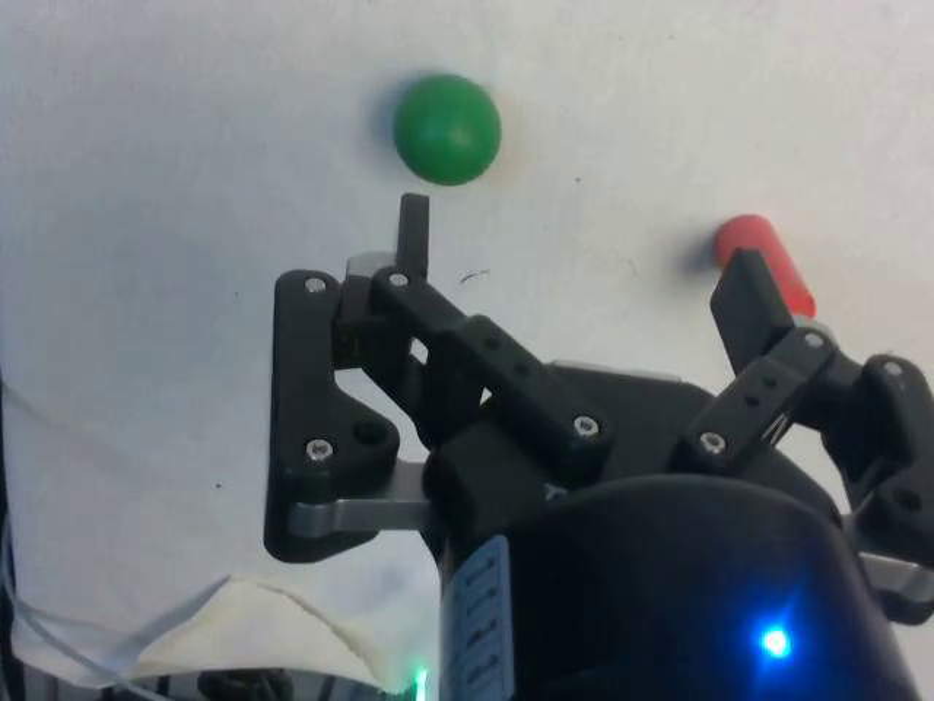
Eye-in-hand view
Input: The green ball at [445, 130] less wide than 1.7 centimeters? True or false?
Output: false
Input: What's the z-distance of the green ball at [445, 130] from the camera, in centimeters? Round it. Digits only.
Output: 35
